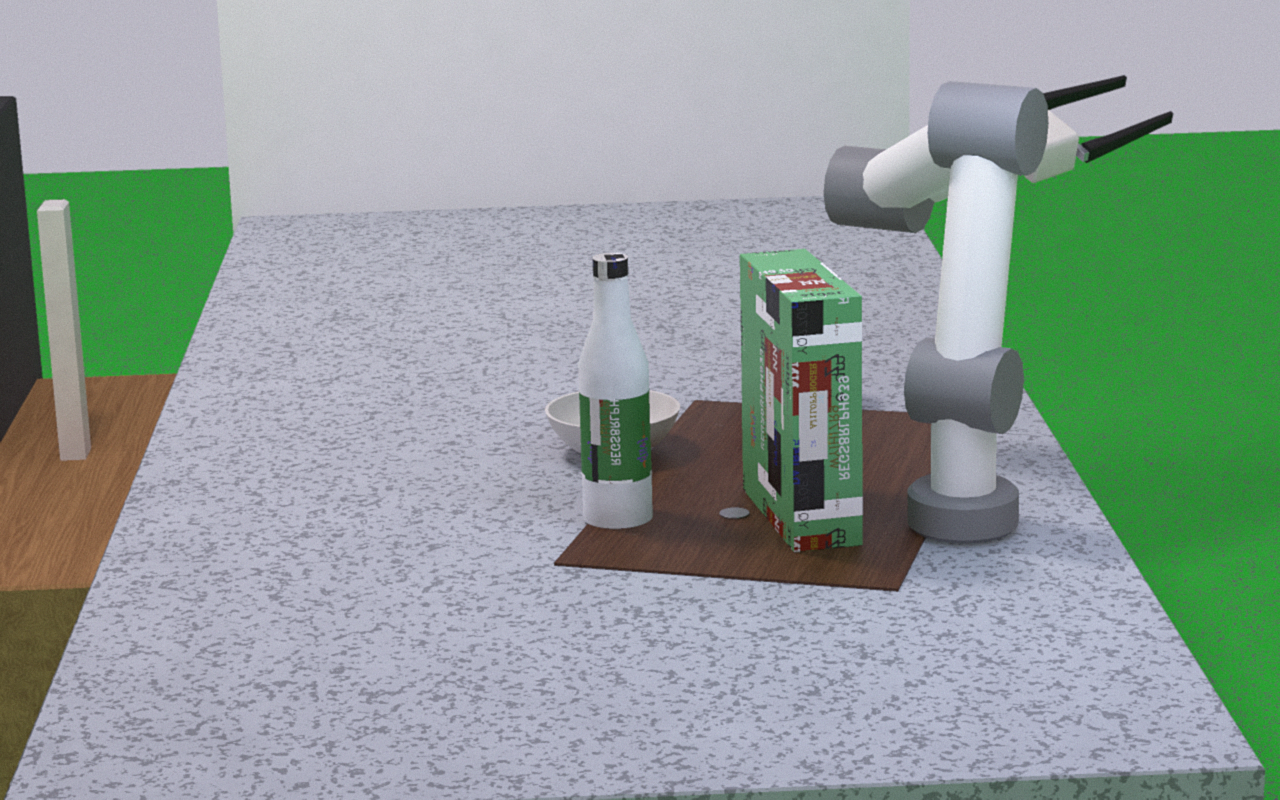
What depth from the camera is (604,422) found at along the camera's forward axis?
2288mm

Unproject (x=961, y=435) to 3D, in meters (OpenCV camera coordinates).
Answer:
(0.267, 0.029, 2.247)

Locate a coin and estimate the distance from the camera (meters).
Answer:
(734,513), 2.337 meters

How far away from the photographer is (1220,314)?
5304mm

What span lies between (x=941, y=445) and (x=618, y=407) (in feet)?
0.893

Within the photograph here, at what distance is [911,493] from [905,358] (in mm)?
527

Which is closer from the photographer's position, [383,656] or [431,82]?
[383,656]

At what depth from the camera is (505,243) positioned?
331.3cm

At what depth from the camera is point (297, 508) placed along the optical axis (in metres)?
2.394

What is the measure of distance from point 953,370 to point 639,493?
29.0 centimetres

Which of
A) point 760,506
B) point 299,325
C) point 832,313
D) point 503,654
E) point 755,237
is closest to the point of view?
point 503,654

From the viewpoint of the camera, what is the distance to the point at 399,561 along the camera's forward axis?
226.0 centimetres

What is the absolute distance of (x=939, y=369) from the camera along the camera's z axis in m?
2.238

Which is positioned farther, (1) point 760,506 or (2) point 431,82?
(2) point 431,82

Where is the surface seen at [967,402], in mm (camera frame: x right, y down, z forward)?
(269, 2, 2225)

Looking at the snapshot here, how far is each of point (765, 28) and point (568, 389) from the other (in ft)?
2.934

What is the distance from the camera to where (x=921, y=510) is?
2.266 metres

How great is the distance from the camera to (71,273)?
3498mm
